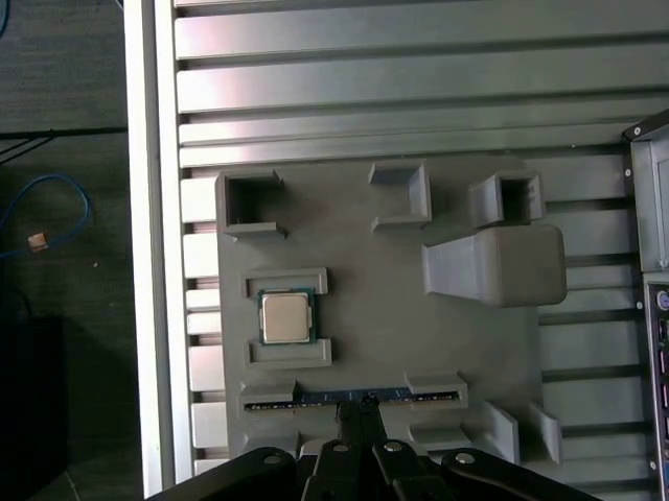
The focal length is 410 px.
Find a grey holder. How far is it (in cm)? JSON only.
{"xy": [509, 197], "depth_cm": 27.7}
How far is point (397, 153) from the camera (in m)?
0.296
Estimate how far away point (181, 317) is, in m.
0.293
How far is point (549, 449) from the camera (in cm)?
24.9
